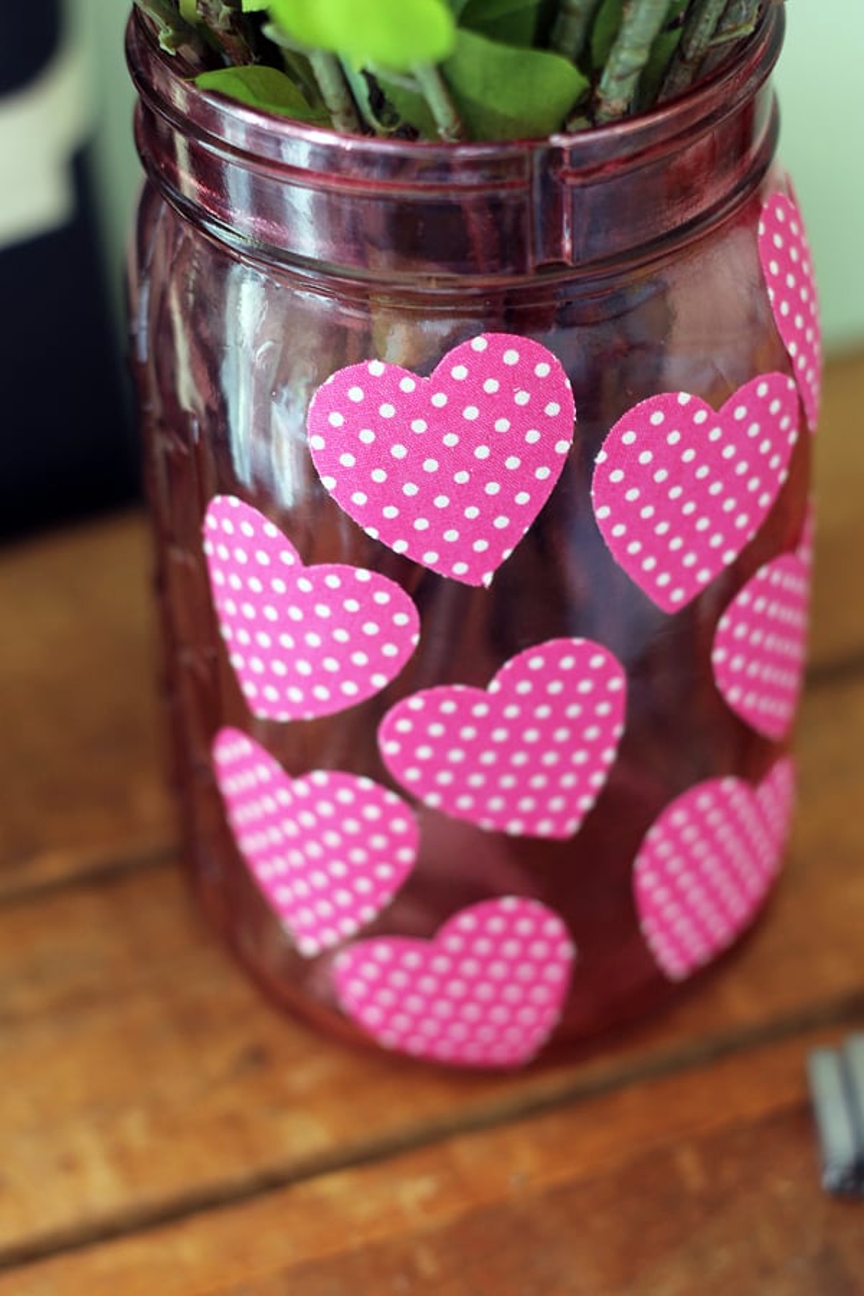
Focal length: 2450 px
**Distance of the green leaf at (510, 88) from the lens (millimetres)? Just the number.**
352

**Distance of the polka dot fabric heart at (447, 451) from the lens (millimetres)? Just the number.**
376

**Distance of the plant stem at (334, 91) from the lens (millimetres)? Just the number.**
358

**Distance of point (176, 354) from the lens (millimetres)? Just the number.**
404

**Distance of point (750, 270) from the lens (millimetres)? Just the number.**
392

**Distance of point (268, 864) from the lens (millimetres)? Just the number.**
456

**From where this photo was taken, how far away is point (706, 562) (millimetres)? Just the number.**
405

**What's the 3D distance the green leaf at (510, 88) to the polka dot fabric heart at (447, 451) (millimetres)? Just the number.**
56

